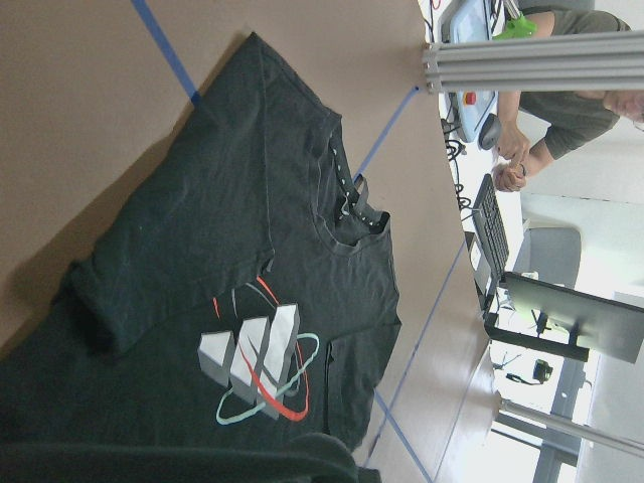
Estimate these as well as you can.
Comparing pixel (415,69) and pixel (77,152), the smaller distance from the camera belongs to pixel (77,152).
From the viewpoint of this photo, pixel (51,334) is 0.32 meters away.
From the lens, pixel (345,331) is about 0.65 meters away.
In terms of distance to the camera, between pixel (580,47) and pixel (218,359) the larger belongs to pixel (580,47).
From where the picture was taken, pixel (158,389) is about 0.40 meters away.
